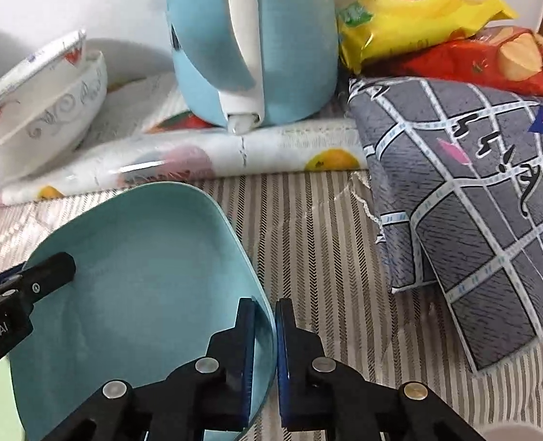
Query: Depth estimate for point [404, 32], please.
Result: 20 cm.
Query: Given point [277, 153] and point [358, 110], return the one farther from the camera.
Result: Point [277, 153].
Query: How far is point [44, 335] from me, looking through this camera?
Result: 13 cm.
Query: How far are point [56, 57] and point [443, 353] from each other?
Result: 37 cm.
Query: Does point [443, 353] lie beyond 6 cm of the camera?
Result: Yes.
